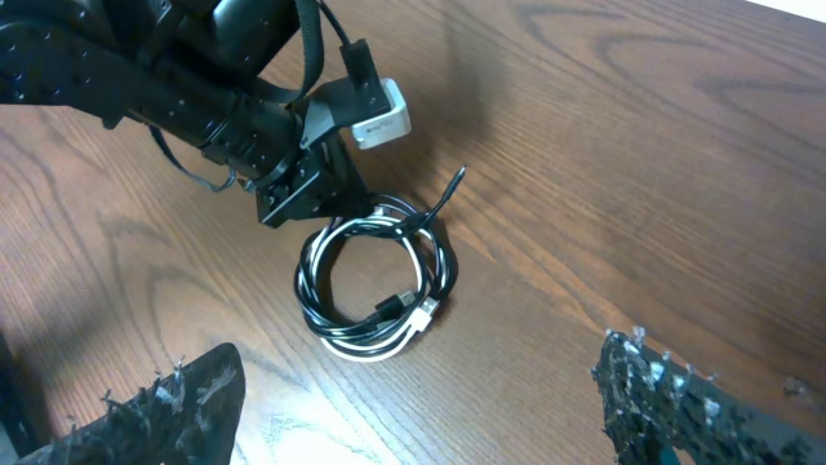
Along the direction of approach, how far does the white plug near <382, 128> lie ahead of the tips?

0.223 m

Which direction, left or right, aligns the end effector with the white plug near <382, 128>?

left

